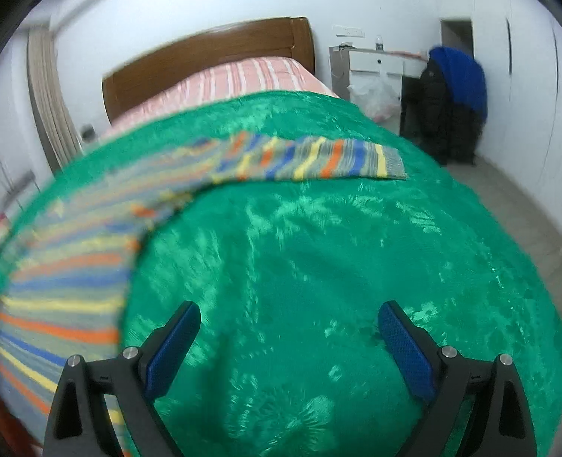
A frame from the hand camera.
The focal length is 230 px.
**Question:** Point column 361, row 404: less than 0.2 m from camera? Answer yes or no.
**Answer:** yes

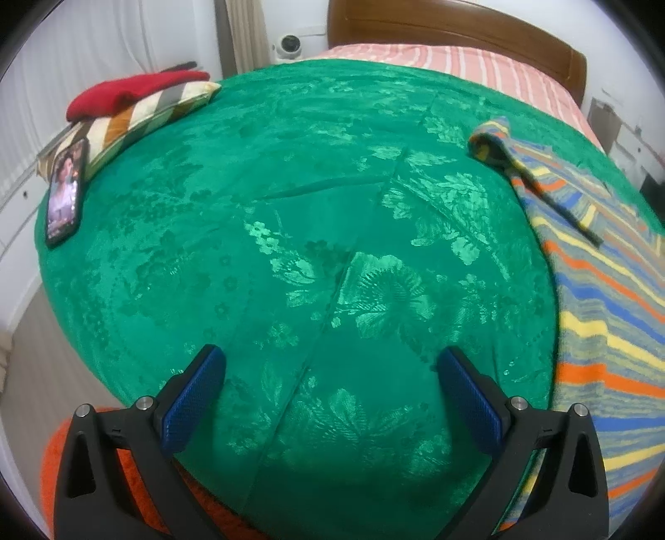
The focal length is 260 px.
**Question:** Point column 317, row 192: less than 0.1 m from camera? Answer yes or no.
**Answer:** no

